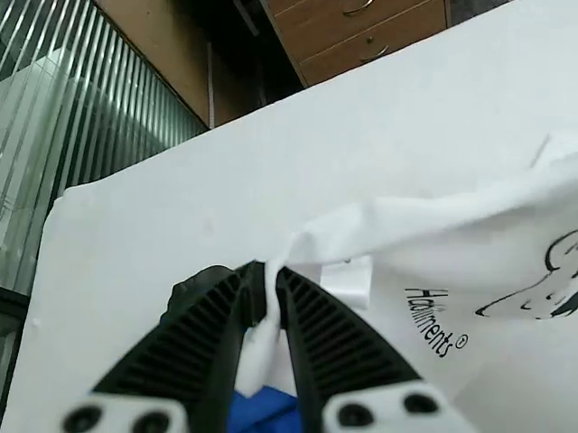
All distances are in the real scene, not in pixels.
The vector from the spot at pixel x=484, y=109 to the spot at pixel x=466, y=374 has a length of 27.2 centimeters.
Between the spot at pixel x=346, y=162 and the spot at pixel x=34, y=162, the object deeper in the scene is the spot at pixel x=34, y=162.
As for the spot at pixel x=466, y=374 and the spot at pixel x=484, y=109, the farther away is the spot at pixel x=484, y=109.
